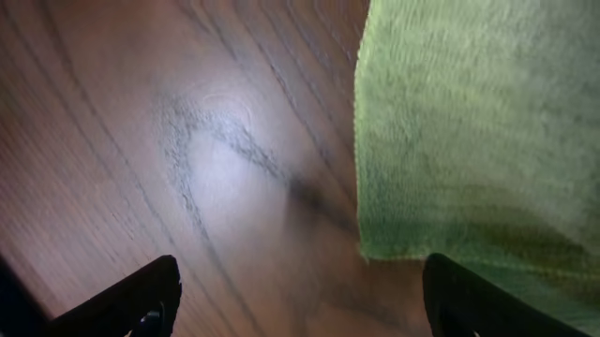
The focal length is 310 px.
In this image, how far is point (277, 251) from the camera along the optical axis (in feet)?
0.45

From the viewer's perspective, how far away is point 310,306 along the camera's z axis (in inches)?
5.47

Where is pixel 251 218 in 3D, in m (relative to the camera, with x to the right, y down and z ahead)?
(-0.021, 0.023, 0.137)

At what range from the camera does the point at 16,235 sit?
18.0cm

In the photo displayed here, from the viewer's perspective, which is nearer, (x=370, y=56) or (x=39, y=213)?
(x=370, y=56)

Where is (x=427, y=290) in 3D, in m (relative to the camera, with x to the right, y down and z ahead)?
(0.039, 0.037, 0.091)

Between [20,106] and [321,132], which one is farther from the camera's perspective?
[20,106]

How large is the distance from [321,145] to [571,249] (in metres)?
0.10

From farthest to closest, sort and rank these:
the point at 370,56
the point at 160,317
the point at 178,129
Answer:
1. the point at 178,129
2. the point at 370,56
3. the point at 160,317

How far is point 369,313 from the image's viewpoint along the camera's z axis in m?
0.13

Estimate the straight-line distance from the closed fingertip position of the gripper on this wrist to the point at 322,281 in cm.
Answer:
4.4

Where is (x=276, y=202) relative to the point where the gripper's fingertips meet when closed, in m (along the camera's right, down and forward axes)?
(-0.009, -0.019, 0.038)

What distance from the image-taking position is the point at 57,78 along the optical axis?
14.8 centimetres

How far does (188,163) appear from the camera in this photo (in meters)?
0.14

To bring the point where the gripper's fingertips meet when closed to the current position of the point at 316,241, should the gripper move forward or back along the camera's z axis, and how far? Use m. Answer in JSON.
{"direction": "forward", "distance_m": 0.036}

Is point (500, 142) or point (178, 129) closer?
point (500, 142)

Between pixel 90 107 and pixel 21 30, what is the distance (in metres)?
0.05

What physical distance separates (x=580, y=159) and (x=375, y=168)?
6.6 centimetres

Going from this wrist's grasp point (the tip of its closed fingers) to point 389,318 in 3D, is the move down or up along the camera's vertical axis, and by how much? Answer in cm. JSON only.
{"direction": "down", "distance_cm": 3.1}

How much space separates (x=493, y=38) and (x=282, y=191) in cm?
9.4

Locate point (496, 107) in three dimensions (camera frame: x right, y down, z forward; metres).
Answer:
(0.068, -0.021, 0.103)

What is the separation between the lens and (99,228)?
0.533ft

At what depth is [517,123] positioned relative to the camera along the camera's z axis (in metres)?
0.10

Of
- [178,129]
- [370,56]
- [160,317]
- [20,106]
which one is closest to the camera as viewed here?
[160,317]

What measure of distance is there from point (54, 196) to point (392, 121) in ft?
0.59

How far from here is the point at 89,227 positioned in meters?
0.16

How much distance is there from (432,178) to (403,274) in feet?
0.14
